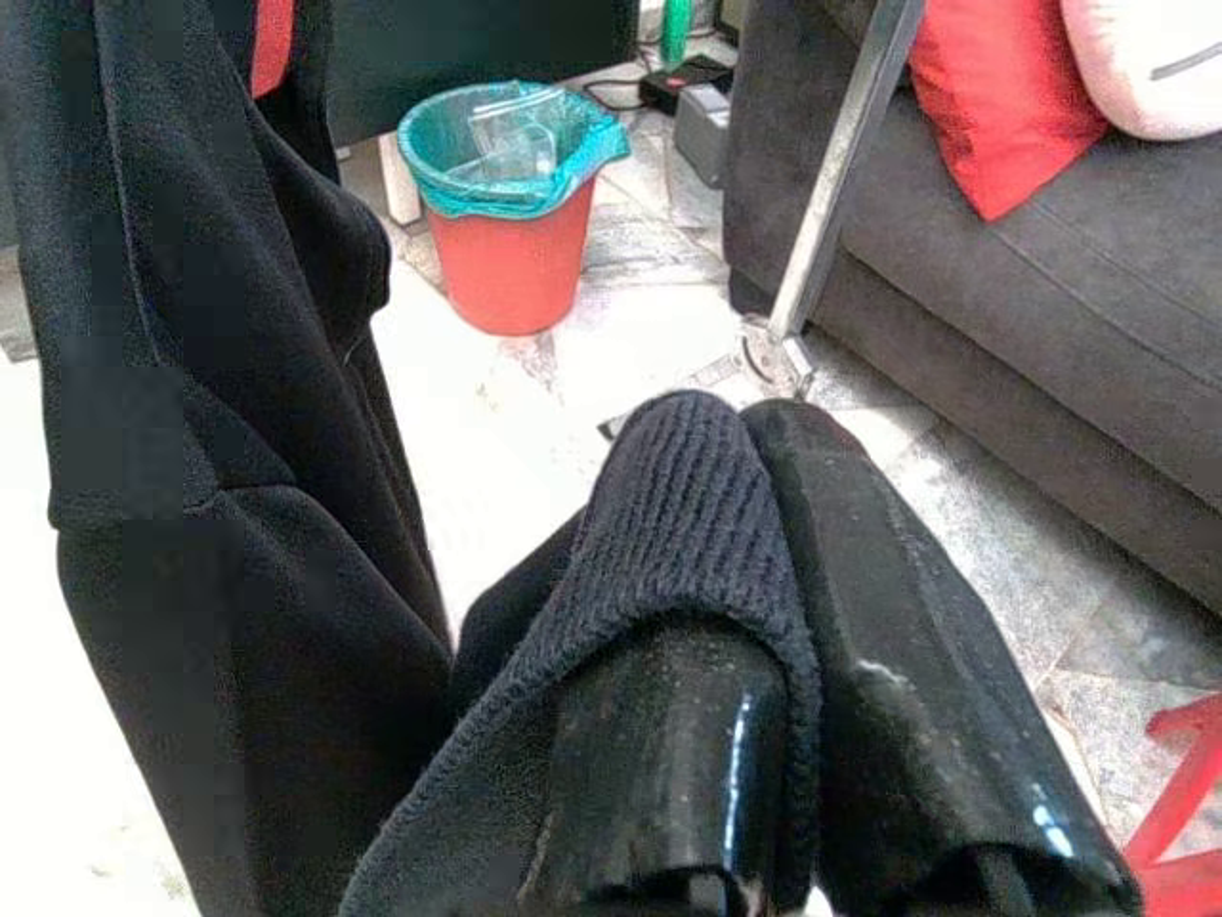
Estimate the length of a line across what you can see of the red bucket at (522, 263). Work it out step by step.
Physical span ≈ 18.3 cm
Endpoints: (445, 278), (580, 252)
Span in pixels = sqrt((580 - 445)^2 + (278 - 252)^2) = 137 px
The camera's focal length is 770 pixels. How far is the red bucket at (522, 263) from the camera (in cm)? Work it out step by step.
Depth = focal length * physical span / span in pixels = 770 * 18.3 / 137 = 102.9 cm
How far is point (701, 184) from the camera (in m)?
1.303
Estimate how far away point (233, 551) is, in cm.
12.3
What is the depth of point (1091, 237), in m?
0.677
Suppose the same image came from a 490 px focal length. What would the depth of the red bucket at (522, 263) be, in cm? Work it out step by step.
Depth = focal length * physical span / span in pixels = 490 * 18.3 / 137 = 65.5 cm
